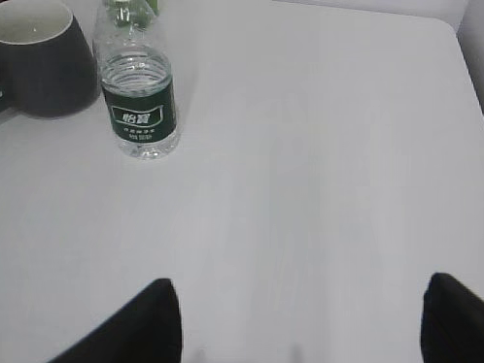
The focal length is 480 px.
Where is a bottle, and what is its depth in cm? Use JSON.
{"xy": [131, 60], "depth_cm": 34.9}
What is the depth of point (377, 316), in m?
0.351
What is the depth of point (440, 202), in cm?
42.6
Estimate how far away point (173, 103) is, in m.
0.400
